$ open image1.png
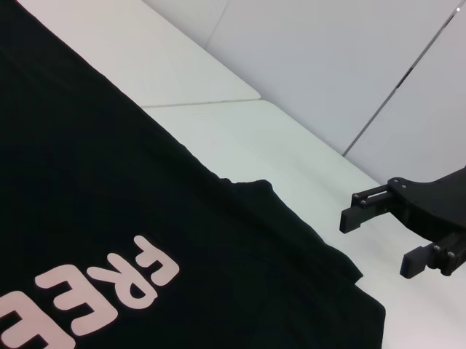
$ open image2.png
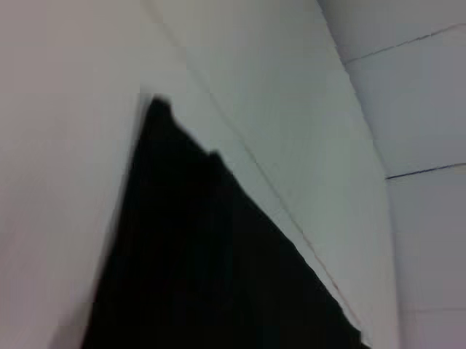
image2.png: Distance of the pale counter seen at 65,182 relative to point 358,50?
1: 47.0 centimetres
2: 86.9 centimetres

2

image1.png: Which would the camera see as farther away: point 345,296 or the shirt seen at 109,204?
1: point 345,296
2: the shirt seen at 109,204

1

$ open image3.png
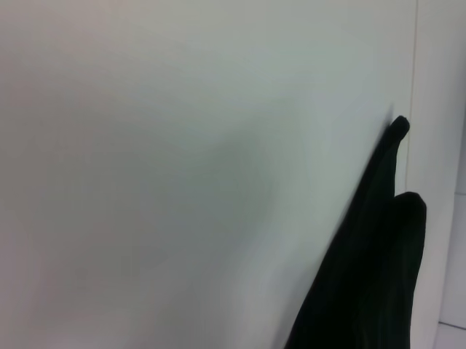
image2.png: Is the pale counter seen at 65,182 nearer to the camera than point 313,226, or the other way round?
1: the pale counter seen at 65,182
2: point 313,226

1

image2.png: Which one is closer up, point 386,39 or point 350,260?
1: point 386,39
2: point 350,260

2

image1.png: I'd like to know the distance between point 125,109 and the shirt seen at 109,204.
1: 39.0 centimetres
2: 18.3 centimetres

2

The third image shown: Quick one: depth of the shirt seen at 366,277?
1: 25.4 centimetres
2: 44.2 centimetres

1

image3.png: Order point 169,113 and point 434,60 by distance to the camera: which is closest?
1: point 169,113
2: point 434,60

1

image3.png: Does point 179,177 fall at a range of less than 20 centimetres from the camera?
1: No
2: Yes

2

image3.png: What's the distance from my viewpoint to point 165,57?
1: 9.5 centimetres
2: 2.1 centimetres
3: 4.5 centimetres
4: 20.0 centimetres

1

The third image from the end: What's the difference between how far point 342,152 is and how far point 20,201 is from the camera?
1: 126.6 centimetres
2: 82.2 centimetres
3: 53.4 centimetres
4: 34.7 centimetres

3

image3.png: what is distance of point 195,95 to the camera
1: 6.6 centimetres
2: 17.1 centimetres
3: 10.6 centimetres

3

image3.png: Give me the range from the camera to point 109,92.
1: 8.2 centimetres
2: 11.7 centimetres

1

